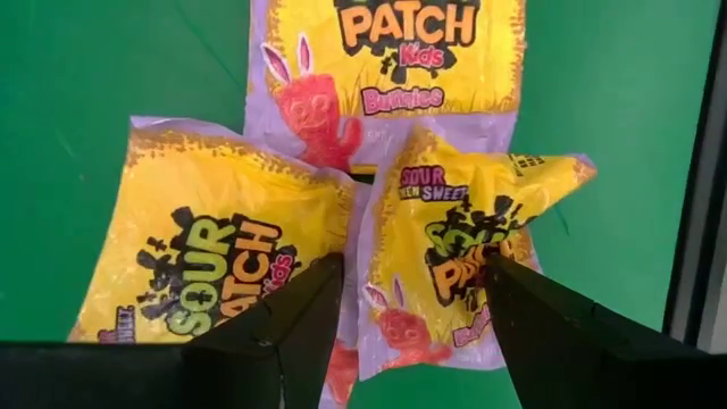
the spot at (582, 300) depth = 73 mm
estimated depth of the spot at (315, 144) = 104 mm
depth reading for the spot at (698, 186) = 136 mm
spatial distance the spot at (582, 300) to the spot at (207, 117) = 105 mm
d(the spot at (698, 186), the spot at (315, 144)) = 142 mm
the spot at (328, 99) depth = 103 mm
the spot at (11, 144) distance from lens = 99 mm
